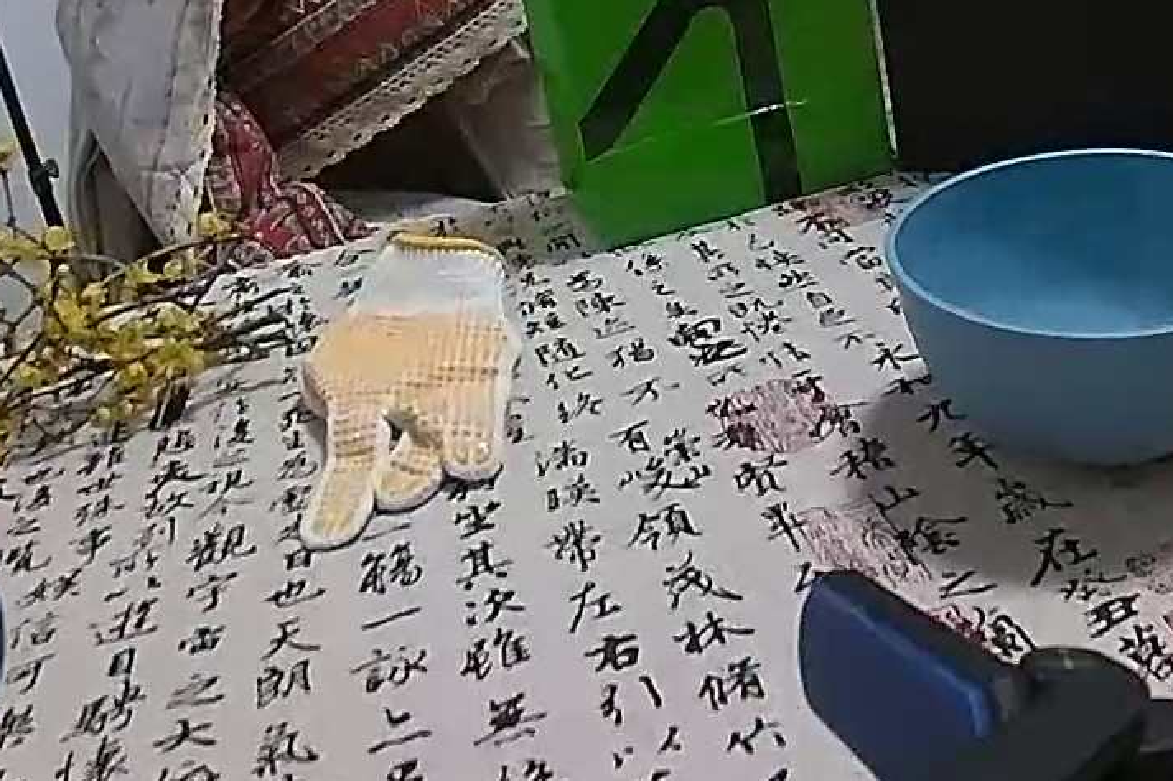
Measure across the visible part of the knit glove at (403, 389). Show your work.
True size ≈ 8.8 cm
Endpoints: (305, 389), (508, 391)
Size in pixels = √((508 - 305)² + (391 - 389)²) = 203 px
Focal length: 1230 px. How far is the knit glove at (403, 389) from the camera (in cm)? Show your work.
Distance from the camera = focal length · true size / size in pixels = 1230 · 8.8 / 203 = 53.3 cm
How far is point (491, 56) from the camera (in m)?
1.200
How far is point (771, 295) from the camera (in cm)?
53.8
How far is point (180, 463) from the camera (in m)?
0.538
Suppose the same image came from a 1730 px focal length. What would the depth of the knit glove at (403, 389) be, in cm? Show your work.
Distance from the camera = focal length · true size / size in pixels = 1730 · 8.8 / 203 = 75.0 cm
